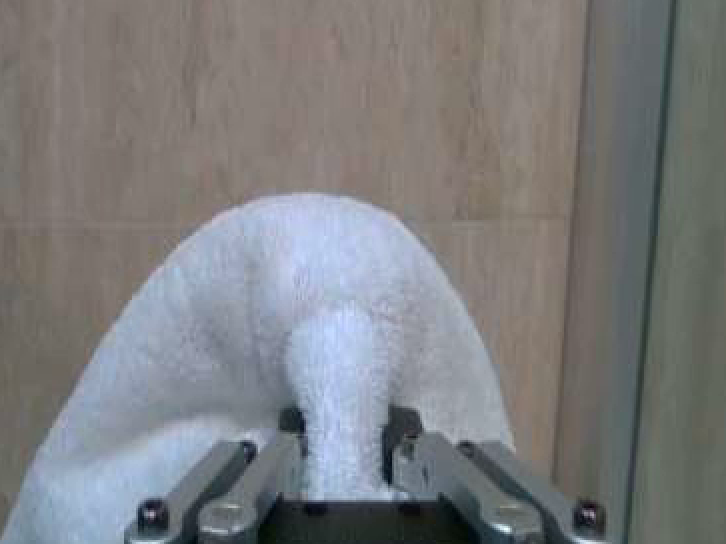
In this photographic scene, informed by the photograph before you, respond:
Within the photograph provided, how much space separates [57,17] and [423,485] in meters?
0.276

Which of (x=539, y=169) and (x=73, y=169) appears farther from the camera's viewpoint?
(x=539, y=169)

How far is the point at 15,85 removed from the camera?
330 mm

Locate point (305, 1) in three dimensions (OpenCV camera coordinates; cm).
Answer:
(-3.4, -12.0, 37.6)

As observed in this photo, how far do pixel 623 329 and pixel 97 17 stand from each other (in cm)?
34.5

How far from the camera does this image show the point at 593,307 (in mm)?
432

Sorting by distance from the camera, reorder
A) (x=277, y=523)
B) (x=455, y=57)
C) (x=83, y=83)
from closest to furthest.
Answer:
(x=277, y=523), (x=83, y=83), (x=455, y=57)

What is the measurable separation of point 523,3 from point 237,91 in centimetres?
19.1

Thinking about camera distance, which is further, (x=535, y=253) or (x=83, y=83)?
(x=535, y=253)

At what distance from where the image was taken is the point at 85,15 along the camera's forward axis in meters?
0.336

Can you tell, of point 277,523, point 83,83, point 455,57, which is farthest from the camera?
point 455,57

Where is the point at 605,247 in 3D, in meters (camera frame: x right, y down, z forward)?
(0.152, -0.013, 0.425)

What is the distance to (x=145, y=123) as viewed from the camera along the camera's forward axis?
355 mm

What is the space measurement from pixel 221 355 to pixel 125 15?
19.0 cm

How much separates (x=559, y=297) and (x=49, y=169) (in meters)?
0.322

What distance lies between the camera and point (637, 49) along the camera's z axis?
15.81 inches

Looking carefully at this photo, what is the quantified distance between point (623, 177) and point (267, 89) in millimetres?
223

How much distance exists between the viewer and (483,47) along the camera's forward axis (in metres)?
0.418

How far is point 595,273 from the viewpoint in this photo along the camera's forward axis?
0.429 meters

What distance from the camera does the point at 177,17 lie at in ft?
1.157

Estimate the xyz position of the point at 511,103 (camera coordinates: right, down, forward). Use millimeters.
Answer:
(96, -83, 431)

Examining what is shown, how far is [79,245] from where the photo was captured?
35.4 centimetres
